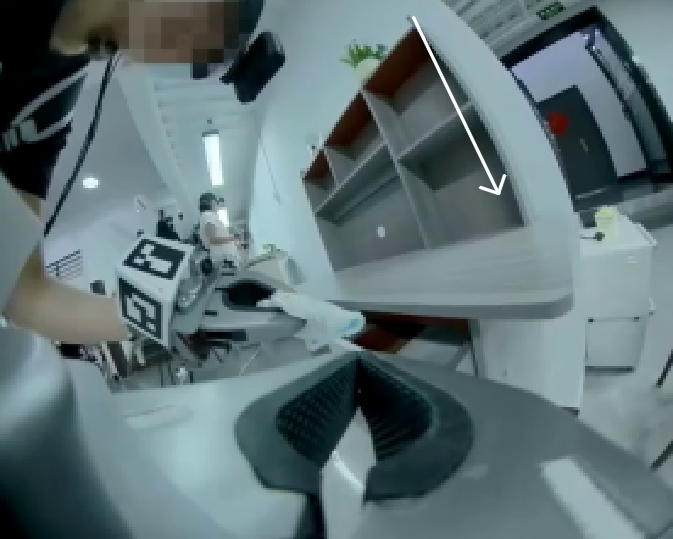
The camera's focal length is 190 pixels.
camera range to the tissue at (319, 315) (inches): 8.0
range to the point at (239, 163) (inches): 109.7
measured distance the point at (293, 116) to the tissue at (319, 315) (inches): 58.1
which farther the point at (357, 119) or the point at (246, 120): point at (246, 120)
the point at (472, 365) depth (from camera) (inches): 7.0
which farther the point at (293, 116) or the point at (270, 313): point at (293, 116)
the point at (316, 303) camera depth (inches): 8.1
